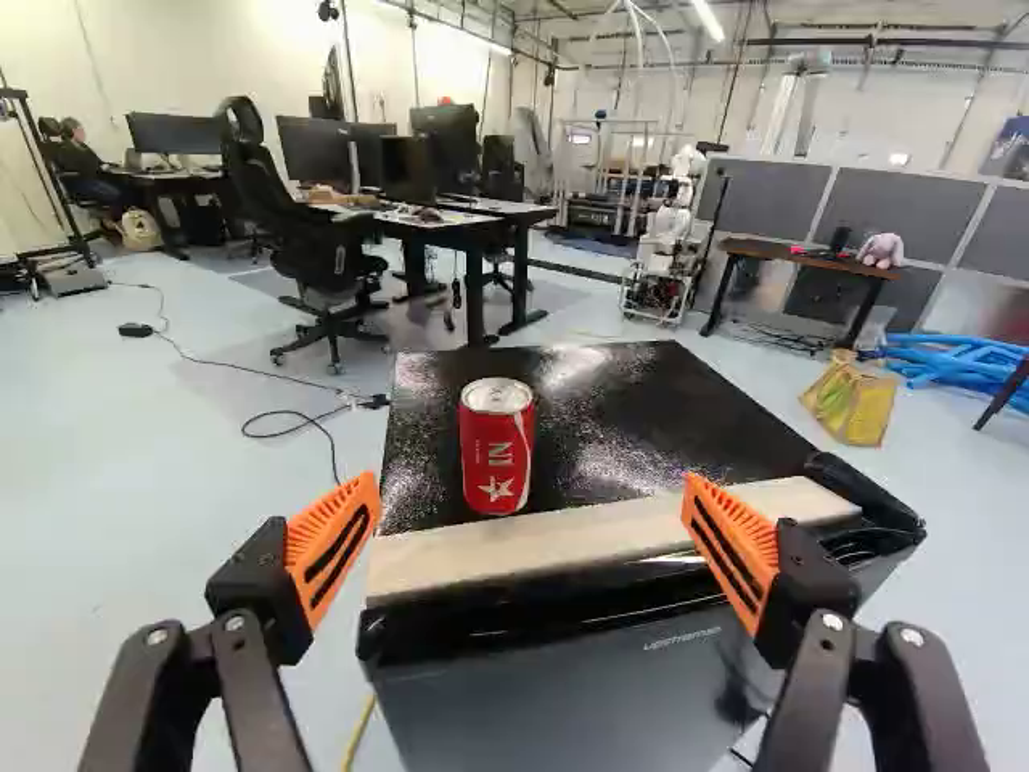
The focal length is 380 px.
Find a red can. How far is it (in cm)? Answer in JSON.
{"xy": [496, 449], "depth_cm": 28.8}
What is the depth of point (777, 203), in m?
2.825
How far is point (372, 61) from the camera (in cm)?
503.7
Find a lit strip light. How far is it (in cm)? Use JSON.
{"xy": [706, 21], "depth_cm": 524.4}
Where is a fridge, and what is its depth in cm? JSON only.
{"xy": [676, 402], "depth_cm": 49.9}
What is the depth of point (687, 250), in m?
2.965
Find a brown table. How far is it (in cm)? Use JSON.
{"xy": [803, 254], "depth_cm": 254.8}
